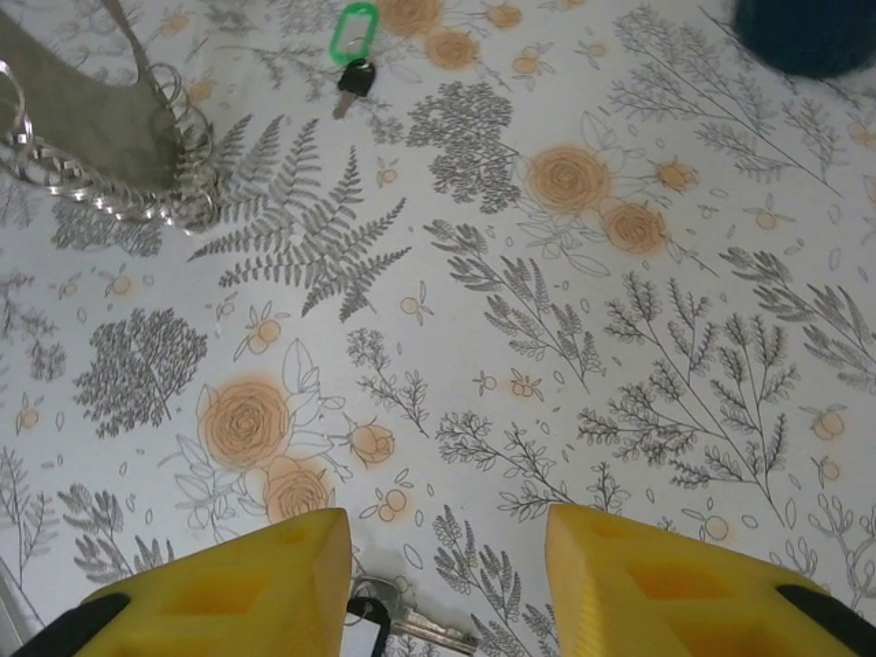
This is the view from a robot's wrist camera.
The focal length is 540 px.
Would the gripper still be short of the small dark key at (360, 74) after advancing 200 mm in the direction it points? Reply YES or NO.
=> YES
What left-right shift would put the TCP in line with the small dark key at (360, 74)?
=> 44 mm to the left
